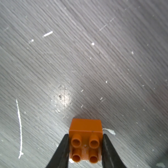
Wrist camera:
Which way in the onboard image, up or down, gets the tool pointing at the small orange-brown brick near <86, 127>?

up

